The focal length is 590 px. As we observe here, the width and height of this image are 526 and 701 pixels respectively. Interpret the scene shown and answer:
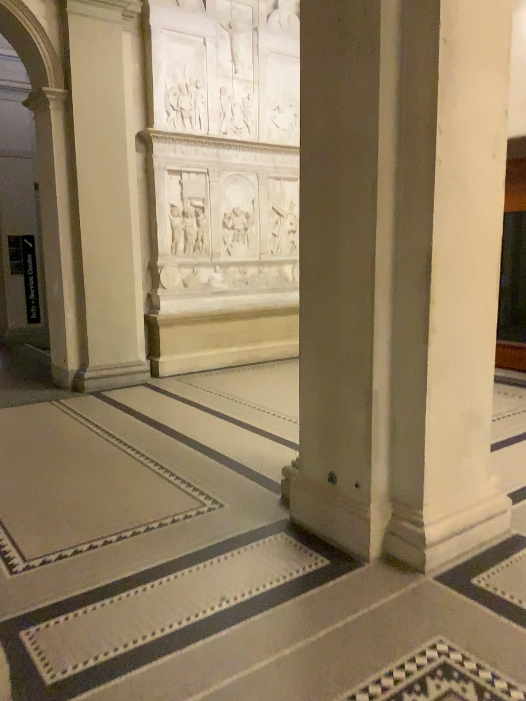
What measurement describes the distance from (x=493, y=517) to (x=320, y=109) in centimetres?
228

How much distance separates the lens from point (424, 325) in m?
2.76

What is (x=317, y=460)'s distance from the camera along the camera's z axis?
316 cm

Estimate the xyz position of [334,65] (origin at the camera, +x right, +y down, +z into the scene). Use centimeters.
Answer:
(34, -131, 276)

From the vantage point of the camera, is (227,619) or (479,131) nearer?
(227,619)

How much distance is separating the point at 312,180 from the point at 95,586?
2.19 m

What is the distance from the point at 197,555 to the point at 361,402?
1.11 m

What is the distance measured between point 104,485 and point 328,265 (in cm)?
205

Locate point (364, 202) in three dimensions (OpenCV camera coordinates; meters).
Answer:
(0.47, -0.65, 2.70)

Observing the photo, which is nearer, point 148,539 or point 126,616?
point 126,616

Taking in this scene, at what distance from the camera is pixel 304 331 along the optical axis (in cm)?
315

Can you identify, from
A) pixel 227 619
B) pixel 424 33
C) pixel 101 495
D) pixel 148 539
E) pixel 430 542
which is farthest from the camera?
pixel 101 495

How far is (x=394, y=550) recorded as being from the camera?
9.33 ft

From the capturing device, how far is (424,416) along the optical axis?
2820mm

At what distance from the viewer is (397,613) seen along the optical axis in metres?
2.43

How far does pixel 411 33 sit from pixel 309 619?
8.39 ft

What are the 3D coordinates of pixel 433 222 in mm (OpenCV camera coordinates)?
(780, -552, 2668)

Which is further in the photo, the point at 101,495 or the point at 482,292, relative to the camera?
the point at 101,495

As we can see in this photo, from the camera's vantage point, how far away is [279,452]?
14.5ft

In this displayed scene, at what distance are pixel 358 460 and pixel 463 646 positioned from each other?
94cm

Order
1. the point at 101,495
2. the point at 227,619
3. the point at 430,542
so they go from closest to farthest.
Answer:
the point at 227,619, the point at 430,542, the point at 101,495

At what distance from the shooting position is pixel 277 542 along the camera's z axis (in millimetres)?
3033

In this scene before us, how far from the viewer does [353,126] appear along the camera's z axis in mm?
2684
